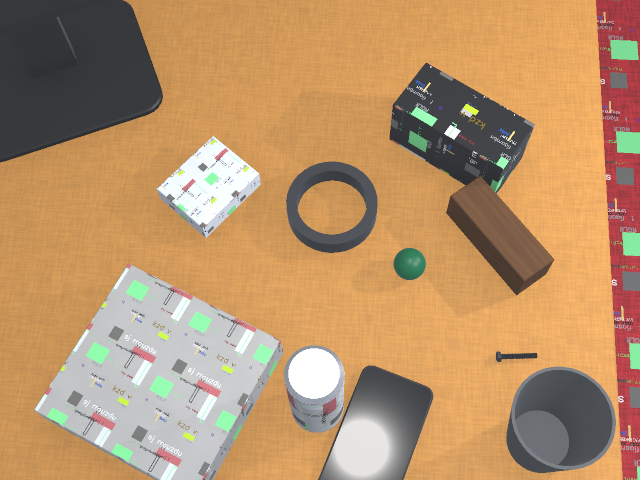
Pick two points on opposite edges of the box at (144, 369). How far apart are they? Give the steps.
Actual span ≈ 18.1 cm
Edges: (83, 335), (243, 424)
Span in pixels = √((243 - 83)² + (424 - 335)²) = 183 px
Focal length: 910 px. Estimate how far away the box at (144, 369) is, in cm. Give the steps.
Depth = focal length · actual span / span in pixels = 910 · 18.1 / 183 = 90.0 cm
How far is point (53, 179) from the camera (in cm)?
102.5
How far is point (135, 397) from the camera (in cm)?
87.7
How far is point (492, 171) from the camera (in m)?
0.95
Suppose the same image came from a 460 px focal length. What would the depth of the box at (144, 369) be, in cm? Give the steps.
Depth = focal length · actual span / span in pixels = 460 · 18.1 / 183 = 45.5 cm
